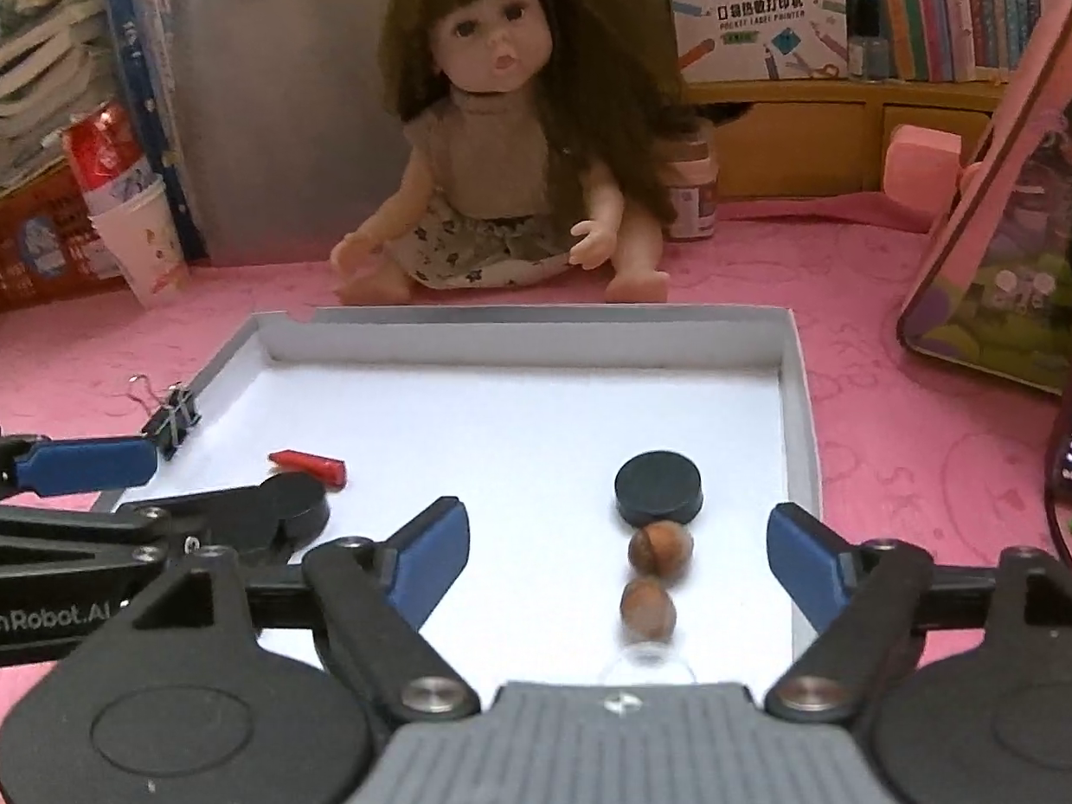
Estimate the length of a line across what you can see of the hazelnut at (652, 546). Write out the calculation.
Actual size ≈ 2.1 cm
Edge pixels: (629, 540), (690, 556)
Apparent size = √((690 - 629)² + (556 - 540)²) = 63 px
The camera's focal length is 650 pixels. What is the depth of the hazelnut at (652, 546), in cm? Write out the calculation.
Distance = focal length · actual size / apparent size = 650 · 2.1 / 63 = 21.7 cm
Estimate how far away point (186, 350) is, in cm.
38.1
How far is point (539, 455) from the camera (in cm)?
27.2
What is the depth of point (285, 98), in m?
0.432
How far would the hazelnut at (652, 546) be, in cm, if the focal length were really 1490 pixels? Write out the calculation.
Distance = focal length · actual size / apparent size = 1490 · 2.1 / 63 = 49.7 cm
